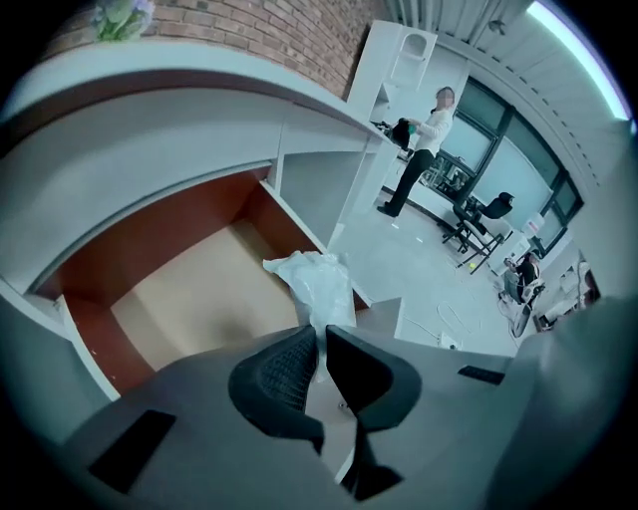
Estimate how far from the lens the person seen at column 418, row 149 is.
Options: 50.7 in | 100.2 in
50.7 in
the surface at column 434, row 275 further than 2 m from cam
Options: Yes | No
No
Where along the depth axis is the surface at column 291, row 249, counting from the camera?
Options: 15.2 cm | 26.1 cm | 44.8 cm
26.1 cm
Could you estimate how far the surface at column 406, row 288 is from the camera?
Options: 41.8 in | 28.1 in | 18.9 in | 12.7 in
41.8 in
